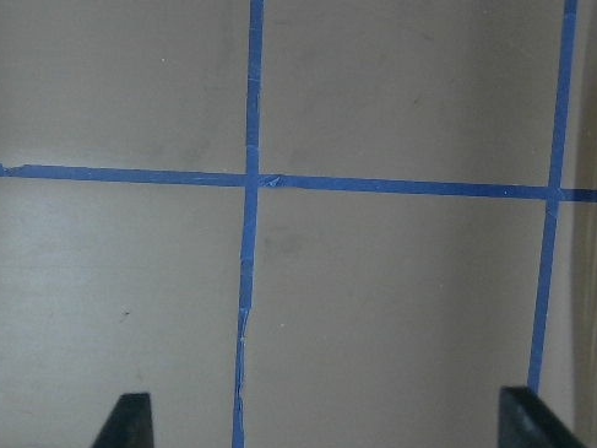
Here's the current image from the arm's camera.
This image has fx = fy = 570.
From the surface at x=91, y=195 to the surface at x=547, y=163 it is 356 mm.
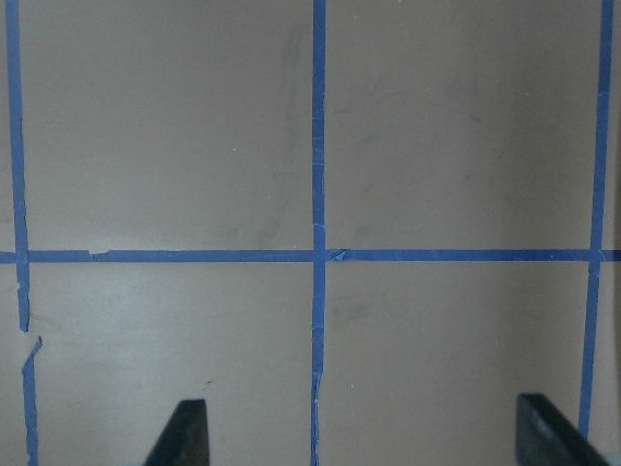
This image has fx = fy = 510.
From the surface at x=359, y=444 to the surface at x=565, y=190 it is 284 mm.
